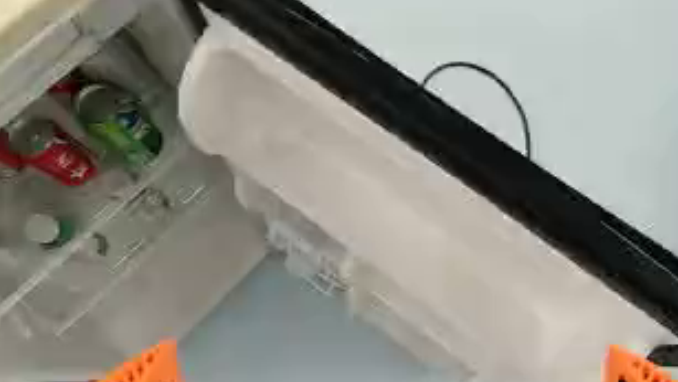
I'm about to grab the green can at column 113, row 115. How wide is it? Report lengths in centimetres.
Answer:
About 6.8 cm.
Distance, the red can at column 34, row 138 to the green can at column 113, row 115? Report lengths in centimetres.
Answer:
About 9.1 cm.
